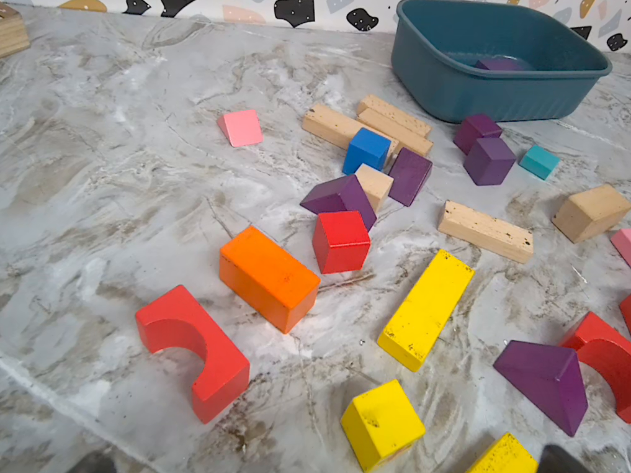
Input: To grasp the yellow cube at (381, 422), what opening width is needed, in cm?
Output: about 3.5 centimetres
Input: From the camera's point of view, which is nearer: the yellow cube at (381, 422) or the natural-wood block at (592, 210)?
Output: the yellow cube
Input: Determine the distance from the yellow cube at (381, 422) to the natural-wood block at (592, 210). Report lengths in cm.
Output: about 26.8 centimetres
